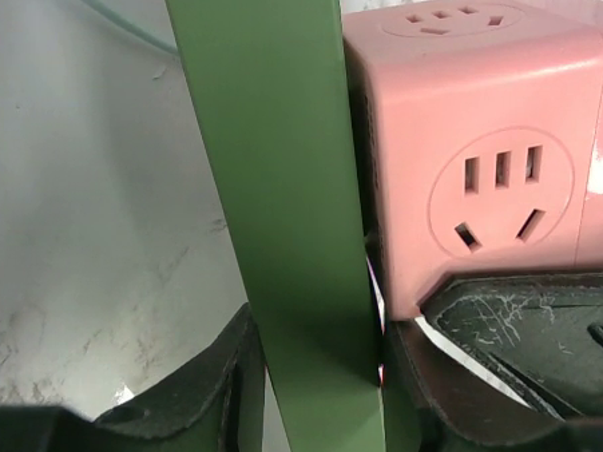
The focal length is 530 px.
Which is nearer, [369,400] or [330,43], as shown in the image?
[330,43]

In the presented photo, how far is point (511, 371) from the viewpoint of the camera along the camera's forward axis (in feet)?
0.39

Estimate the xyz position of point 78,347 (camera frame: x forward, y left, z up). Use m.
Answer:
(0.147, 0.062, -0.034)

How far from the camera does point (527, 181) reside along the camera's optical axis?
105mm

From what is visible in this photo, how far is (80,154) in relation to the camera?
14.1 centimetres

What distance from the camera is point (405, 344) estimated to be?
4.27 inches

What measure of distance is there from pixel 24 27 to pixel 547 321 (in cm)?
13.6

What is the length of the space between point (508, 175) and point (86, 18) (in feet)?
0.36

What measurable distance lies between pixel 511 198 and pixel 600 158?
0.77 inches

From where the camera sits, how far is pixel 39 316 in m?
0.14

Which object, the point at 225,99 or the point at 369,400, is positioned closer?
the point at 225,99

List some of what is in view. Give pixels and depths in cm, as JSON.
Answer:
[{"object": "plug", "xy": [499, 166], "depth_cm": 10.5}]

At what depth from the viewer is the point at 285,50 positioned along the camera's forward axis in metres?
0.09

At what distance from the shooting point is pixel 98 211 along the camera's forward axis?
146mm

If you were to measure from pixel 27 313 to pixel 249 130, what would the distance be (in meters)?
0.08

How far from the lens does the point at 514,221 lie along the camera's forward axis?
0.11 metres

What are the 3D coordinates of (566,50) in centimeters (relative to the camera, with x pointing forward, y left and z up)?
(9.3, -4.8, 3.2)

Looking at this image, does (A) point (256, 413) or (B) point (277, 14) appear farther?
(A) point (256, 413)
